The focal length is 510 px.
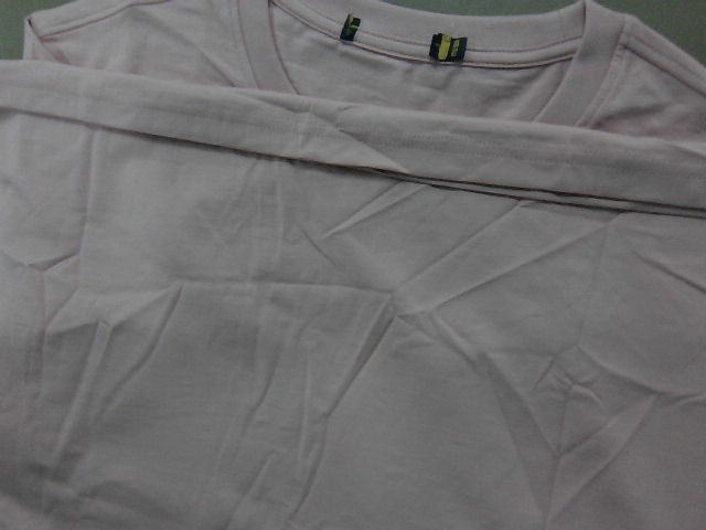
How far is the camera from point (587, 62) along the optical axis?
0.236 meters

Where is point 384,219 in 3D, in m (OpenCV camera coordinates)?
(0.015, -0.022, 0.257)

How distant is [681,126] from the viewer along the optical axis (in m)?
0.230

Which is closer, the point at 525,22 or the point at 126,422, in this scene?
the point at 525,22

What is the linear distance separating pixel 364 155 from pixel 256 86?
70 millimetres

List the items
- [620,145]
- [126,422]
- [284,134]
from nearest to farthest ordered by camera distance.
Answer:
[620,145] → [284,134] → [126,422]

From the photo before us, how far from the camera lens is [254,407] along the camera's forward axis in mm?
269

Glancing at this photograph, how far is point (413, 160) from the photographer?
0.819 ft

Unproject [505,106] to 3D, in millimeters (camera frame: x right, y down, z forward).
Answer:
(73, -76, 246)

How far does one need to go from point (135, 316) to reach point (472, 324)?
18.3cm

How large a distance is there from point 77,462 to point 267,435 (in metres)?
0.117

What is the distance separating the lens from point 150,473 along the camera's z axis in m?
0.281

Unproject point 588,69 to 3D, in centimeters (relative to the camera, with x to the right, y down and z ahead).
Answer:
(10.8, -9.0, 23.6)

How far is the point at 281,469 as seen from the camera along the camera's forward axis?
0.267m

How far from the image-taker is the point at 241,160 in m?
0.270

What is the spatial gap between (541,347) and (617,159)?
93 millimetres

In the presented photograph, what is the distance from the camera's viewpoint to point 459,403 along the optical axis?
0.814 ft

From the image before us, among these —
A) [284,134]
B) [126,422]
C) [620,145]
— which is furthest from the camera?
[126,422]

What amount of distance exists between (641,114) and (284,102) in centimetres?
17.1

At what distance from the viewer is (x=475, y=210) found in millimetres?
248

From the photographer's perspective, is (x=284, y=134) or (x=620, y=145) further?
(x=284, y=134)

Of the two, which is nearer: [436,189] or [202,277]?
[436,189]

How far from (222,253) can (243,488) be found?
0.411 ft
